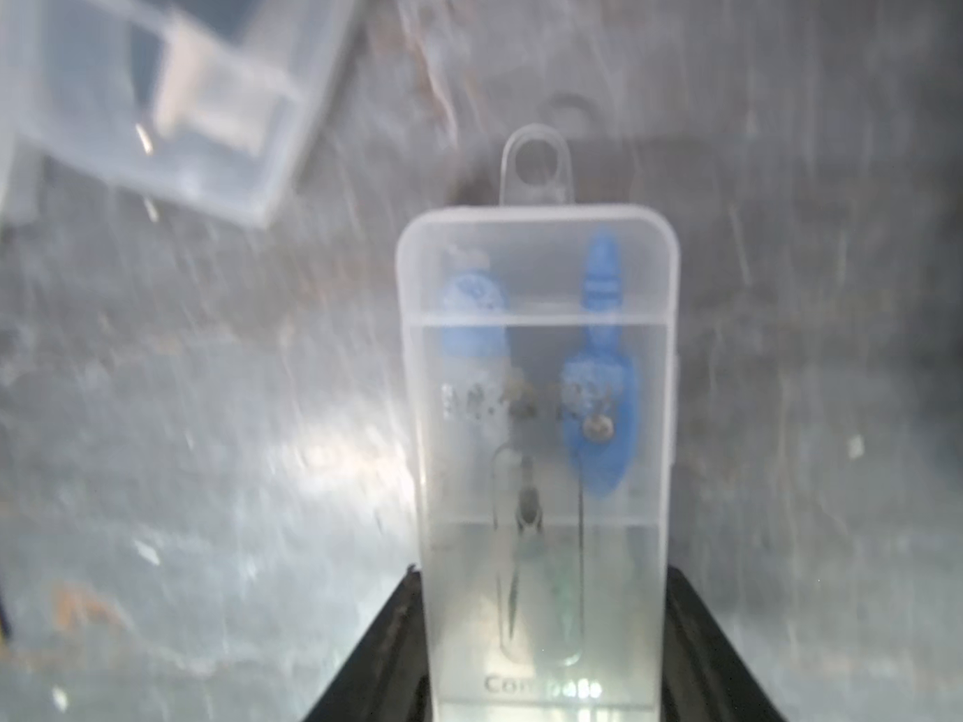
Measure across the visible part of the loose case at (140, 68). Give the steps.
Actual size ≈ 5.1 cm
Opposite edges: (11, 68), (342, 68)
Apparent size = 342 − 11 = 331 px
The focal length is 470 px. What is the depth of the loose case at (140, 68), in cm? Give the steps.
Depth = focal length × actual size ÷ apparent size = 470 × 5.1 ÷ 331 = 7.2 cm
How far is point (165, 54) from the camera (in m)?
0.070
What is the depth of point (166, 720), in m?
0.116
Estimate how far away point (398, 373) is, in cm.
9.0
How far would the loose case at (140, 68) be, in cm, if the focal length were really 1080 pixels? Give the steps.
Depth = focal length × actual size ÷ apparent size = 1080 × 5.1 ÷ 331 = 16.6 cm
